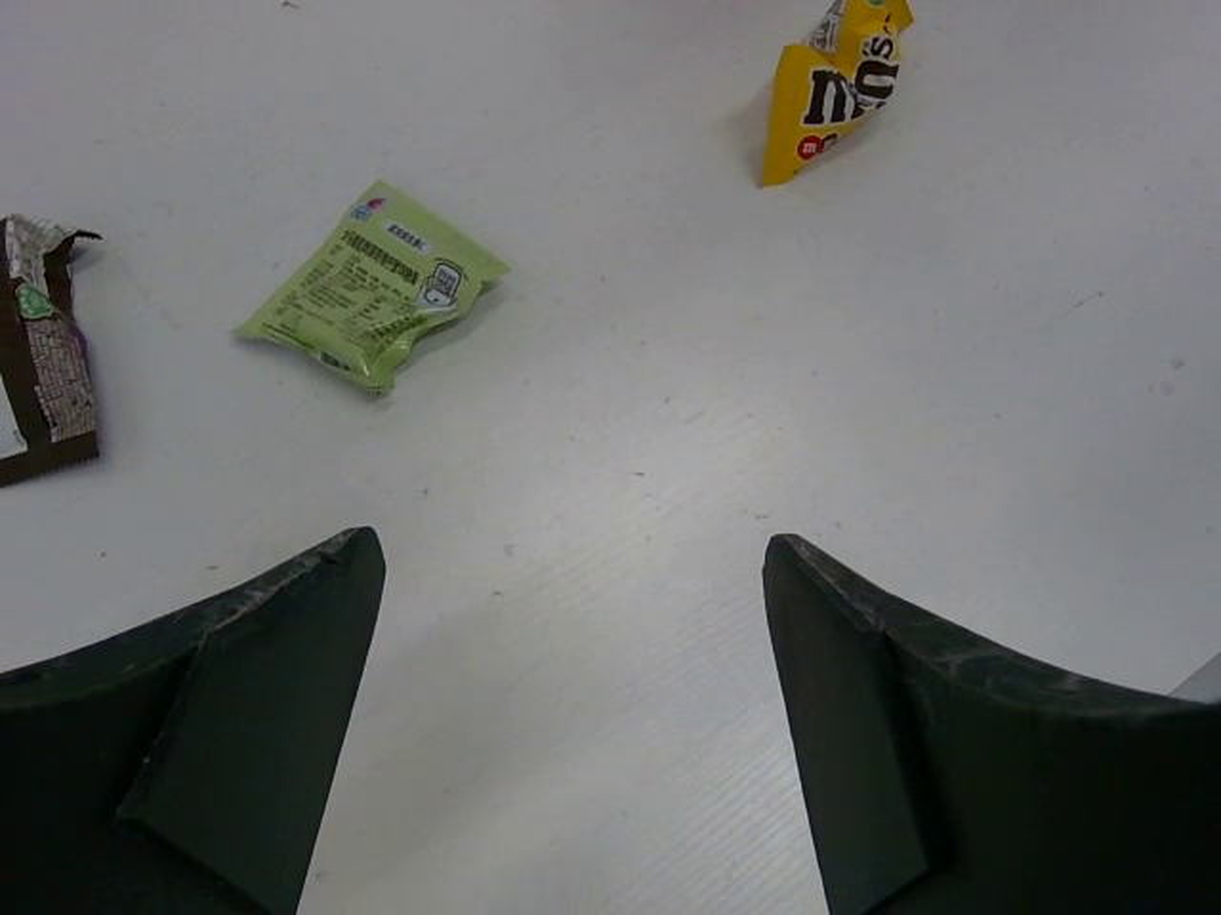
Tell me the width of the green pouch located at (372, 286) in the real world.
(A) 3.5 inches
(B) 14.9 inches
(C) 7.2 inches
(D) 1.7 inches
A
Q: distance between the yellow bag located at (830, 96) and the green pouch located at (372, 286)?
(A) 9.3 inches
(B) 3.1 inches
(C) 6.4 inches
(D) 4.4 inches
A
